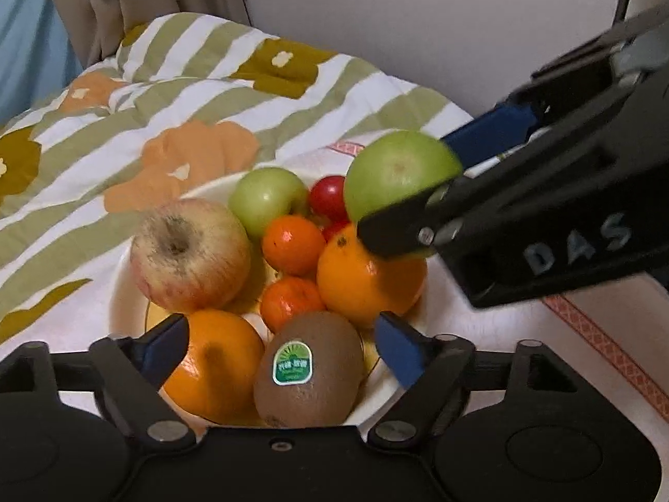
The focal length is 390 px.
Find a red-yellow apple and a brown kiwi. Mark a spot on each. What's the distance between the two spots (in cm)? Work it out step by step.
Red-yellow apple: at (190, 253), depth ≈ 21.0 cm
Brown kiwi: at (308, 370), depth ≈ 15.9 cm
Offset across the image ≈ 7.8 cm
Depth offset = 21.0 − 15.9 = 5.1 cm
Total distance = √(offset across the image² + depth offset²) = √(7.8² + 5.1²) = 9.3 cm
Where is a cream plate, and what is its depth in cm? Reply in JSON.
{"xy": [123, 287], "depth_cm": 24.3}
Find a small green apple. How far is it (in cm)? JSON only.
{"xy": [268, 199], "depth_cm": 24.6}
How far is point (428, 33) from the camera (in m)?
0.795
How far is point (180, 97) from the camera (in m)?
0.738
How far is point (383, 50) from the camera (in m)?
0.942
